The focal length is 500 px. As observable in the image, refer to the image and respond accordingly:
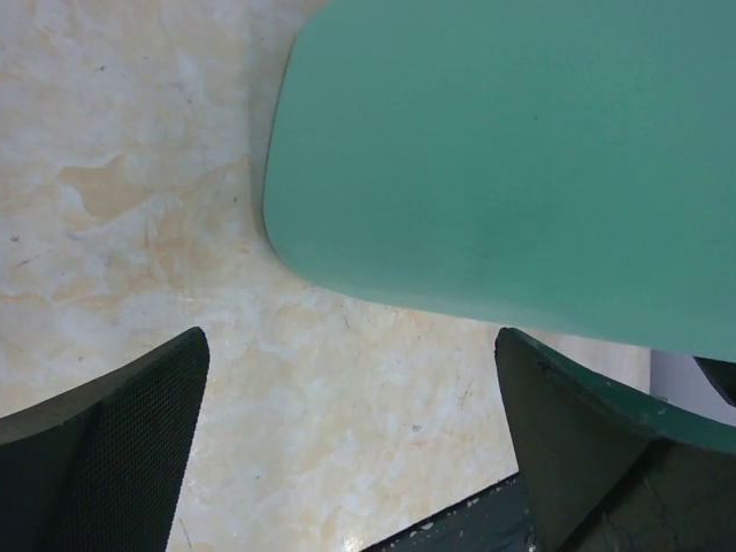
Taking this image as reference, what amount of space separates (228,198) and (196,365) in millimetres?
163

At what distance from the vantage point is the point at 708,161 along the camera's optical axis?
14.3 cm

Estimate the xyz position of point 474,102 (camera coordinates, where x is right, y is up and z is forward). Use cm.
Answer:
(4.0, 6.6, 19.1)

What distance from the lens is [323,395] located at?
1.089 feet

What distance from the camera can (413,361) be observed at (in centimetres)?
39.3

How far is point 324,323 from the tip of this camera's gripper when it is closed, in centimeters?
18.3

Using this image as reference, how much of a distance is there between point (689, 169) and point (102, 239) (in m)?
0.24

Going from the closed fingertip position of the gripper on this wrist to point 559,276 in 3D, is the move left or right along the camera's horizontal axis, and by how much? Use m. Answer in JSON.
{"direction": "right", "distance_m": 0.072}

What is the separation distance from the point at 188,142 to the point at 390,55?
11.7 cm

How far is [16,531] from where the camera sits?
2.50 inches

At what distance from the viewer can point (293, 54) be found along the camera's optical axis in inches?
11.09

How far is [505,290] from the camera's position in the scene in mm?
193

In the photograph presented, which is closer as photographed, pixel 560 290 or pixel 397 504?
pixel 560 290

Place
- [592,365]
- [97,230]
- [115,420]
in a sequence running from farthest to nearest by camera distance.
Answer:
[592,365], [97,230], [115,420]

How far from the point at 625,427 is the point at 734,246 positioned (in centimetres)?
9.3

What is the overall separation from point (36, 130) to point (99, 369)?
11.3 centimetres

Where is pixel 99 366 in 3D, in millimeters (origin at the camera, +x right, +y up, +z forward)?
(-130, -44, 235)

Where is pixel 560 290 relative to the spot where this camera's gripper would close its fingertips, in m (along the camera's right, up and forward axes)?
(0.073, 0.014, 0.029)

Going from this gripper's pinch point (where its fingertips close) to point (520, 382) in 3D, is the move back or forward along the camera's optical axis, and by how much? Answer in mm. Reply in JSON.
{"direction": "back", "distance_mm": 21}

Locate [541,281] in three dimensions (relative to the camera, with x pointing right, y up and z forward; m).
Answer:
(0.062, -0.002, 0.181)

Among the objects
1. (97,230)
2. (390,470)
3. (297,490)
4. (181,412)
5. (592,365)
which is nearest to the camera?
(181,412)

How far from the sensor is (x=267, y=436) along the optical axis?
30.2 centimetres

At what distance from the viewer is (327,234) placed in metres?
0.25

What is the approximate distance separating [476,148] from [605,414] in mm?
127

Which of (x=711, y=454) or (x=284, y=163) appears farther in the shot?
(x=284, y=163)

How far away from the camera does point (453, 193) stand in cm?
19.7

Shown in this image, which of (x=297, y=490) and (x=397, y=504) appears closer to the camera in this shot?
(x=297, y=490)
